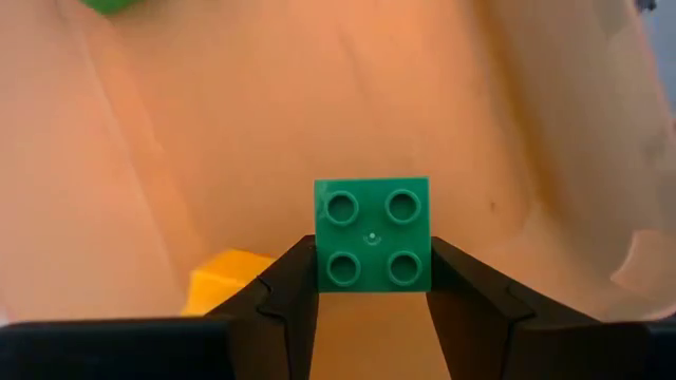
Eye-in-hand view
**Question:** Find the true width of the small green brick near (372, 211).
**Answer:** approximately 3.1 centimeters

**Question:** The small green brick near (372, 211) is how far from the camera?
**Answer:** approximately 9.2 centimeters

